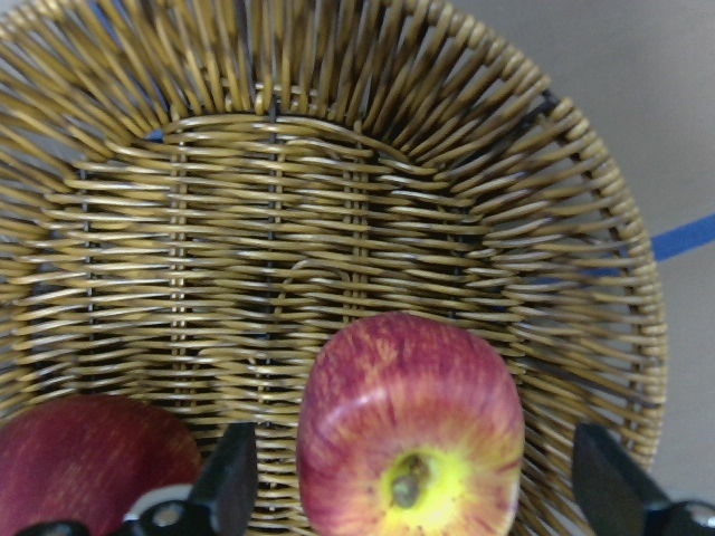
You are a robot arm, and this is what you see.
Q: the depth at the pale red apple seen at [412, 429]?
A: about 12.7 centimetres
Q: the depth at the wicker basket seen at [336, 201]?
A: about 17.8 centimetres
Q: the depth at the spot at [619, 149]?
A: about 18.1 centimetres
Q: the depth at the spot at [370, 206]?
A: about 18.0 centimetres
Q: the depth at the spot at [364, 365]?
A: about 13.3 centimetres
Q: the depth at the spot at [409, 319]?
A: about 14.8 centimetres
Q: Need the farther of the spot at [444, 42] and the spot at [692, 518] from the camera.
A: the spot at [444, 42]
Q: Compute the depth of the spot at [78, 131] in camera coordinates.
A: about 16.2 centimetres
